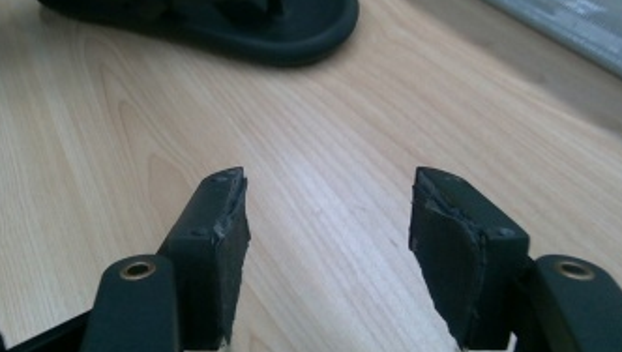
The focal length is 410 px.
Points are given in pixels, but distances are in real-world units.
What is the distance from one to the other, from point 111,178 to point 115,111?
0.06 m

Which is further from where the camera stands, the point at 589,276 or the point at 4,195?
the point at 4,195

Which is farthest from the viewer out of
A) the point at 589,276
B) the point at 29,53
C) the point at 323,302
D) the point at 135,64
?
the point at 29,53

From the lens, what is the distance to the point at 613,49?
24.9cm

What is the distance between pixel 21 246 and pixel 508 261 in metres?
0.25

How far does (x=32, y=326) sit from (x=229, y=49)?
20.3 cm

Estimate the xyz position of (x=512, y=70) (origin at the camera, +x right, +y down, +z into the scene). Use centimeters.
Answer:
(12.5, -6.6, 25.7)

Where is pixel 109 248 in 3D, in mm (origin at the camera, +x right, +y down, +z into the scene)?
(-108, 39, 214)

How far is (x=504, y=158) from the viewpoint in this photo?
0.729ft

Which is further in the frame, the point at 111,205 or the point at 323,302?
the point at 111,205

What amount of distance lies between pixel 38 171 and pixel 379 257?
21.5cm

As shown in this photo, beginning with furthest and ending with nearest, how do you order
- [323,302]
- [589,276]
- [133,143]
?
[133,143] → [323,302] → [589,276]

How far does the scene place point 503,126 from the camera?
234 millimetres

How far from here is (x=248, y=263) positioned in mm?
202

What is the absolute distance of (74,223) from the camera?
0.23 meters

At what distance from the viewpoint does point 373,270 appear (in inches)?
7.65

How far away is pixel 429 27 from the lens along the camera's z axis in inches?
11.27

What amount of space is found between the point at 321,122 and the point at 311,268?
9.2cm

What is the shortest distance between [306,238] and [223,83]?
0.13 metres

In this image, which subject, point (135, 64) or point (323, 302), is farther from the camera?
point (135, 64)

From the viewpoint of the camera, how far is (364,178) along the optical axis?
223mm

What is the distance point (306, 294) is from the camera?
0.626 feet

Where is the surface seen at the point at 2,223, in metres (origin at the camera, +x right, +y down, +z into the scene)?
(-0.180, 0.028, 0.229)
